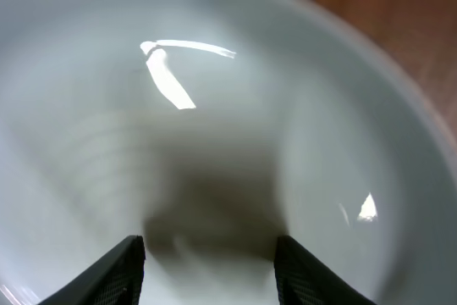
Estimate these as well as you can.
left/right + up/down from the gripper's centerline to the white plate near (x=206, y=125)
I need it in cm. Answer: 0.0 centimetres right, 4.3 centimetres up
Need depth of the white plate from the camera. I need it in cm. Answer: Approximately 8.4 centimetres
